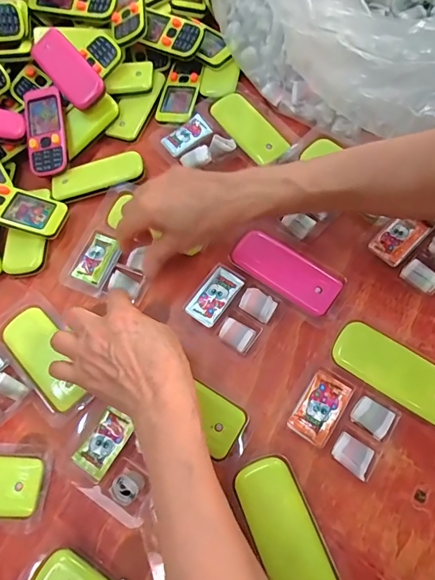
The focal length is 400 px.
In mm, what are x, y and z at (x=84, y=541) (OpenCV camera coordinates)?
(-106, 202, 320)

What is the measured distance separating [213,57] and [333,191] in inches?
11.84

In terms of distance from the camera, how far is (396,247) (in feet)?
1.22

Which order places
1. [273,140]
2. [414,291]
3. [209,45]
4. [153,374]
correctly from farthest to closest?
[209,45], [273,140], [414,291], [153,374]

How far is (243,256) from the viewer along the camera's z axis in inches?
15.14

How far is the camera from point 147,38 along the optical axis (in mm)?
493

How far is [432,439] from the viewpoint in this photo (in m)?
0.31

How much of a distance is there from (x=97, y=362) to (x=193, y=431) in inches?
3.51

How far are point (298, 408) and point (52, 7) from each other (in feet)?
1.78

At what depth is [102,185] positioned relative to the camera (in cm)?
44.5

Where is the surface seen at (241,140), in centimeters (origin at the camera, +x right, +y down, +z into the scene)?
(2.7, -16.9, 44.8)

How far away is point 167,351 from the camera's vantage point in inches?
11.52

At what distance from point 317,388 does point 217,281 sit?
0.13 m

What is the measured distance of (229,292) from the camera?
1.217ft

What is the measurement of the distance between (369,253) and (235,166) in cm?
17.1

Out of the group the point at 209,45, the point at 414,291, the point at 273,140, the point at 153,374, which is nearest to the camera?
the point at 153,374

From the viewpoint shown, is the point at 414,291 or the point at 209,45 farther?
the point at 209,45

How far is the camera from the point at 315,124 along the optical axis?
453mm

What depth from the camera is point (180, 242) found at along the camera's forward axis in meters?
0.33

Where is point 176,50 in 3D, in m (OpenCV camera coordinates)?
(-0.050, -0.287, 0.479)

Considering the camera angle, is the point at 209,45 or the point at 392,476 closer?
the point at 392,476

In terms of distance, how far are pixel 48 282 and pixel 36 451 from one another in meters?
0.17

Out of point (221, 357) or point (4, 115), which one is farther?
point (4, 115)
